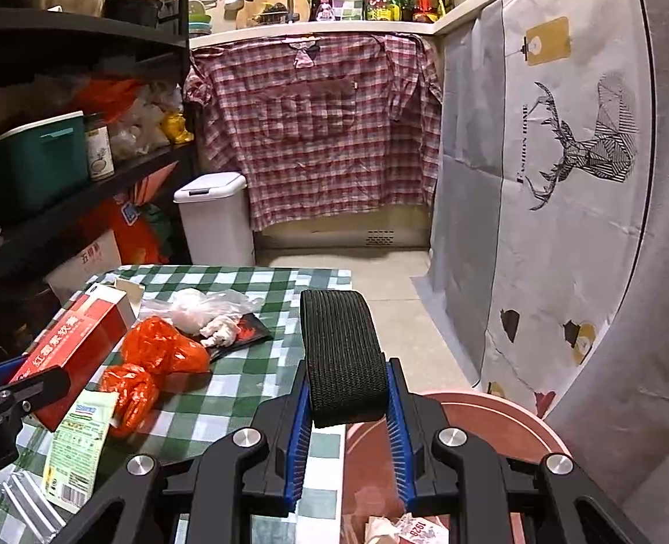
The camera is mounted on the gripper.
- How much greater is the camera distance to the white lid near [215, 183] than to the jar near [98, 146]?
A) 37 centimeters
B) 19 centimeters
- A
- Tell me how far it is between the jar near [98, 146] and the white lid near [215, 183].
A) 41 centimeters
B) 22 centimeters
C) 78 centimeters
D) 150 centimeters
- A
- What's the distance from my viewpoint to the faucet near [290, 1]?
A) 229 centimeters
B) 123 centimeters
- B
